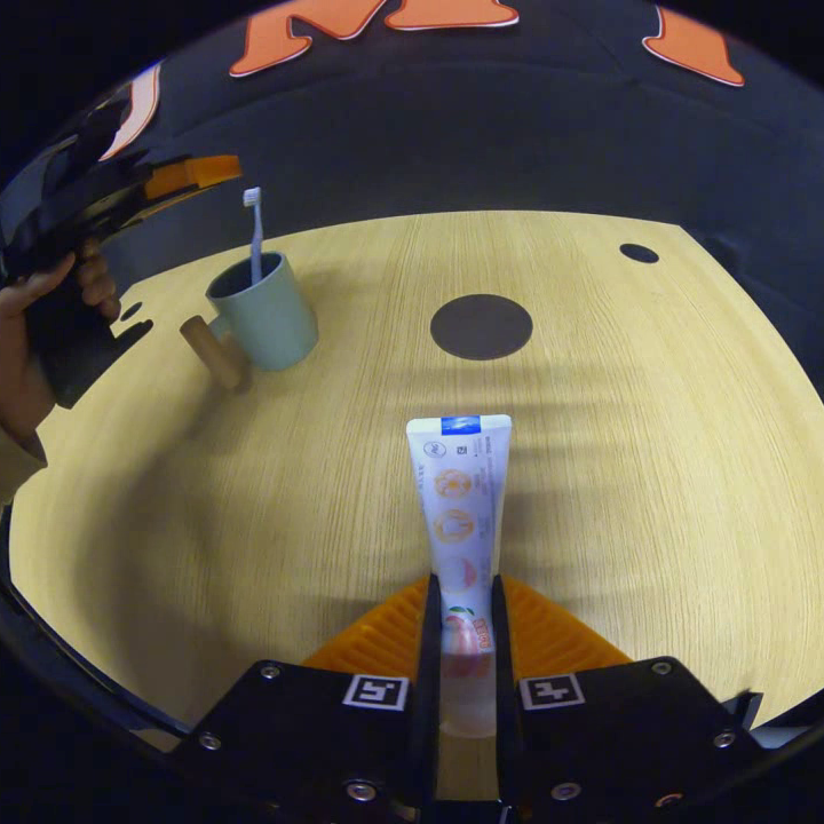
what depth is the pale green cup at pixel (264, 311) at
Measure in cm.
About 26.5 centimetres.
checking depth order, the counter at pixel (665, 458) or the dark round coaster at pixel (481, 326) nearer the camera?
The counter.
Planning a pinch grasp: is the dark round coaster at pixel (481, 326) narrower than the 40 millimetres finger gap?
No.
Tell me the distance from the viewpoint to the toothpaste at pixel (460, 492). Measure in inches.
About 4.4 inches.
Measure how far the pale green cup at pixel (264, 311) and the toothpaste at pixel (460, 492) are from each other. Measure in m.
About 0.260 metres.
